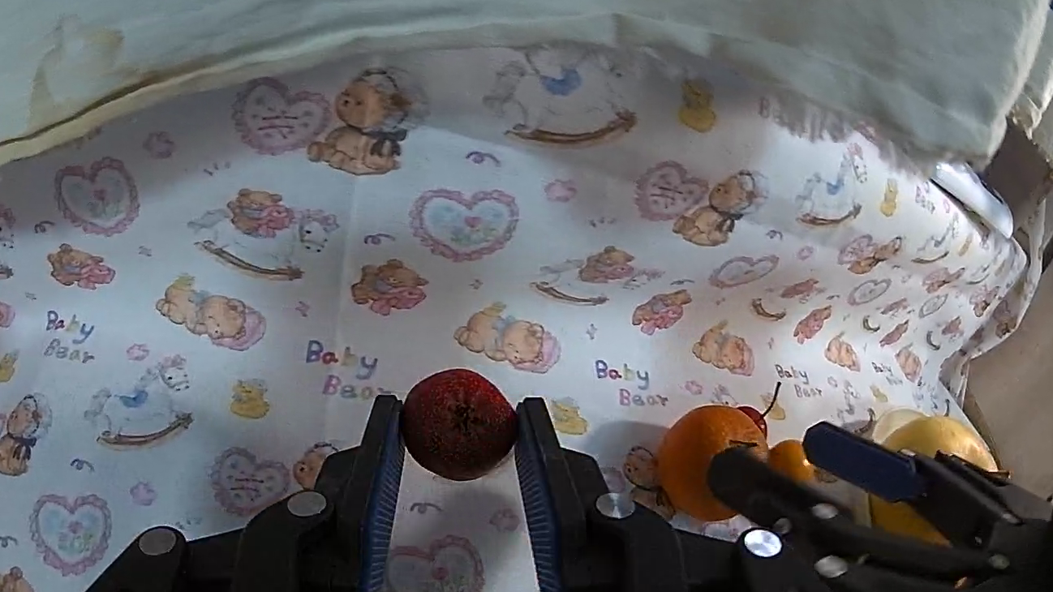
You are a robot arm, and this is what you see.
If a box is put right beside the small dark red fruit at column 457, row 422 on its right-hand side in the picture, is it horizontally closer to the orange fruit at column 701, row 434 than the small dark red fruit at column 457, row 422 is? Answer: Yes
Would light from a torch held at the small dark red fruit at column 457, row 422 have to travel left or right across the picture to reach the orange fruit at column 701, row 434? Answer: Right
